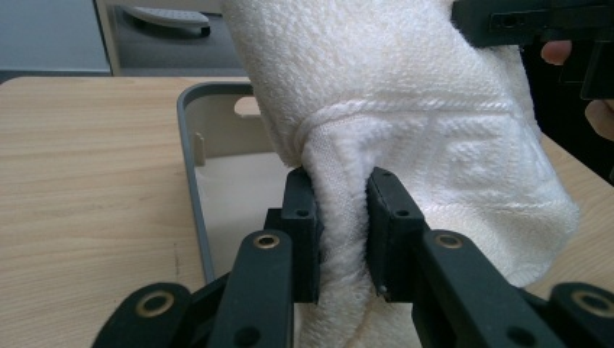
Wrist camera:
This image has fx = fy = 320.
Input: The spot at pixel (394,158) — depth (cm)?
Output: Its depth is about 11.7 centimetres.
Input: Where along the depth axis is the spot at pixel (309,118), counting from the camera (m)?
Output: 0.094 metres or so.
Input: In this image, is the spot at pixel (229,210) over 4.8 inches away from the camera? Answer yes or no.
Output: Yes
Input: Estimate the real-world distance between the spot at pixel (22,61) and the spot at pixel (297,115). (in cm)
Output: 141.9 centimetres or so.
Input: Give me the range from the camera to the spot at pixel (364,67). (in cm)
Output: The depth is 10.2 centimetres.
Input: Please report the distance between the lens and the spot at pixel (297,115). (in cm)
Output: Maybe 9.5 centimetres.
